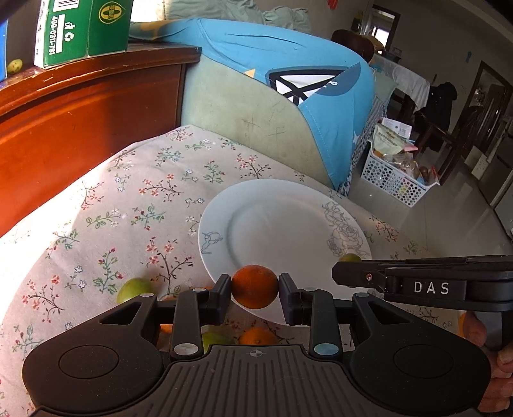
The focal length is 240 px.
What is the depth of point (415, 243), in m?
0.33
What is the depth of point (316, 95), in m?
0.30
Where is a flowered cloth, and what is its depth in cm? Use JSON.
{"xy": [127, 220], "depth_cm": 24.8}
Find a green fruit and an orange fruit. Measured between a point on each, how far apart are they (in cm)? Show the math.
Green fruit: at (134, 287), depth ≈ 17.5 cm
Orange fruit: at (253, 284), depth ≈ 13.9 cm
Difference across the image ≈ 10.1 cm
Depth difference = 17.5 − 13.9 = 3.6 cm
Total distance = √(difference across the image² + depth difference²) = √(10.1² + 3.6²) = 10.7 cm
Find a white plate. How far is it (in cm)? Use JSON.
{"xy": [282, 226], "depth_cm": 28.7}
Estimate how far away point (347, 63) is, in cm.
25.5
